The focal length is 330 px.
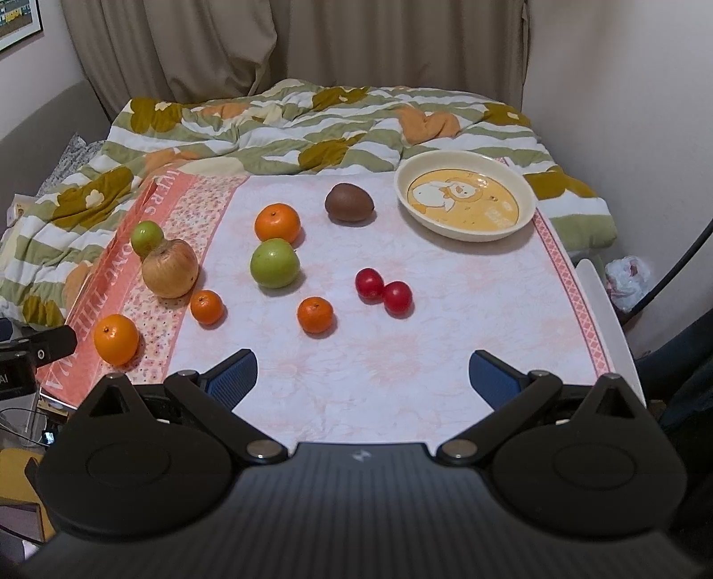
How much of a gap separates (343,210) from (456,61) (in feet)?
4.48

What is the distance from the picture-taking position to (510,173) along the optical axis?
46.0 cm

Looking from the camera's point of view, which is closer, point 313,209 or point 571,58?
point 313,209

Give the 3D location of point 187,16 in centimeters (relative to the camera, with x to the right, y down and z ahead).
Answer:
(-75.1, -111.8, 96.6)

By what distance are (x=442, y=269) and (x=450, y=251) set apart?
3.1 centimetres

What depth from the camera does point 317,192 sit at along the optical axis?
19.30 inches

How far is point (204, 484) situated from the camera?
0.04 meters

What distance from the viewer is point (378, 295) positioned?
349mm

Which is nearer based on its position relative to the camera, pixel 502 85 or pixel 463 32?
pixel 463 32

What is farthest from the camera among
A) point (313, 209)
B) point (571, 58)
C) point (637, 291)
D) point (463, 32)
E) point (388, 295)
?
point (463, 32)

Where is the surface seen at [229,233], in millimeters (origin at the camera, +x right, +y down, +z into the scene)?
(-185, -57, 443)

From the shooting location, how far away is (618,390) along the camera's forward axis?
0.215ft

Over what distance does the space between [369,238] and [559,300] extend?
0.25 metres

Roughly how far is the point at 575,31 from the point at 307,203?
3.674ft

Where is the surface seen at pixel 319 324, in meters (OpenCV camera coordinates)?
(-0.039, 0.050, 0.320)

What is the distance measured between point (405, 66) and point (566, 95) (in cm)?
75.1

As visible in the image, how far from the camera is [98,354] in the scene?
0.32 meters

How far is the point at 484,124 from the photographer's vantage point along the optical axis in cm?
101.5

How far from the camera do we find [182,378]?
3.31 inches

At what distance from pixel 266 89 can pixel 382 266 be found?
4.492ft

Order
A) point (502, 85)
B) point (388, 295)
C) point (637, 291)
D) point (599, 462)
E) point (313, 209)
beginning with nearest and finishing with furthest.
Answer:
point (599, 462) < point (388, 295) < point (313, 209) < point (637, 291) < point (502, 85)

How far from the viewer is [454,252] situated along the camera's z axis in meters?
0.40

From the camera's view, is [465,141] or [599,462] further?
[465,141]
